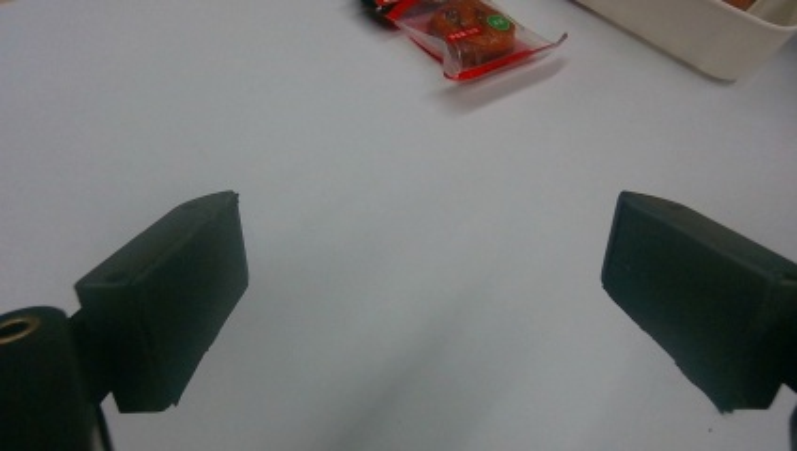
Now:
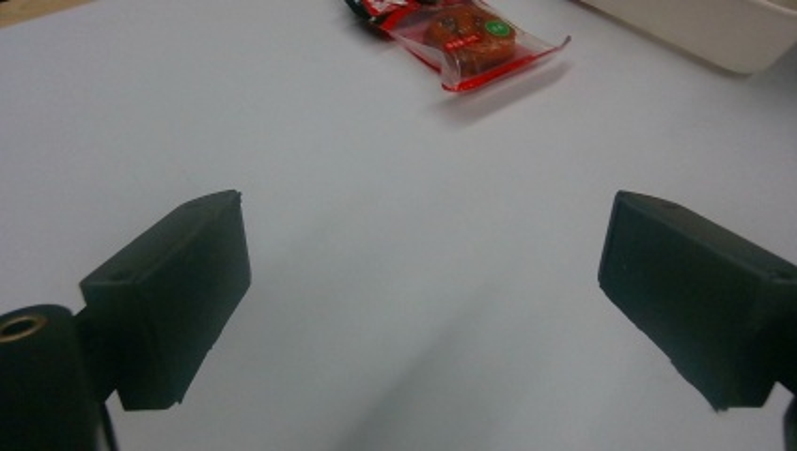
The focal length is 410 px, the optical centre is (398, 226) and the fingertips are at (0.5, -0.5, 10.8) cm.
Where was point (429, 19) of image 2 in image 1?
[433, 11]
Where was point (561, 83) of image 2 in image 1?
[557, 78]
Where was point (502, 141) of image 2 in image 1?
[499, 130]
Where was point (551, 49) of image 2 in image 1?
[548, 45]
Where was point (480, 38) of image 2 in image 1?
[481, 31]
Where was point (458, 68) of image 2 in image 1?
[460, 59]
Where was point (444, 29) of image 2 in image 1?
[447, 21]
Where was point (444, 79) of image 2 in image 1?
[446, 69]
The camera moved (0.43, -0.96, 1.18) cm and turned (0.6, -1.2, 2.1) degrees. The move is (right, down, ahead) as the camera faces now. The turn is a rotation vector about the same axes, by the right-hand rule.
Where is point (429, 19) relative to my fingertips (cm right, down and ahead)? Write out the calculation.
In image 1: (433, 11)
Lens distortion: small
Corrected for the turn = (433, 11) rotated by (-0.6, 1.2, -2.1) degrees = (434, 15)
Disparity in x = 434 - 429 = 5 px, too small to triangulate
Estimated depth: about 28.4 cm
Right of the camera = (x - centre x) * depth / focal length = (429 - 398) * 28.4 / 410 = 2.1 cm
Down from the camera = (y - centre y) * depth / focal length = (19 - 226) * 28.4 / 410 = -14.3 cm
From the fingertips = (right, down, depth) - fingertips = (2.1, -14.3, 28.4) - (0.5, -0.5, 10.8) = (1.6, -13.8, 17.6) cm
Would closing now pinch that exact spot? no
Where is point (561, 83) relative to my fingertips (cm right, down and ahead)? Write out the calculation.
In image 1: (557, 78)
Lens distortion: small
Corrected for the turn = (557, 78) rotated by (-0.6, 1.2, -2.1) degrees = (561, 76)
Disparity in y = 76 - 83 = -7 px, too small to triangulate
Estimated depth: about 28.6 cm
Right of the camera = (x - centre x) * depth / focal length = (561 - 398) * 28.6 / 410 = 11.4 cm
Down from the camera = (y - centre y) * depth / focal length = (83 - 226) * 28.6 / 410 = -10.0 cm
From the fingertips = (right, down, depth) - fingertips = (11.4, -10.0, 28.6) - (0.5, -0.5, 10.8) = (10.9, -9.5, 17.8) cm
Would closing now pinch that exact spot? no
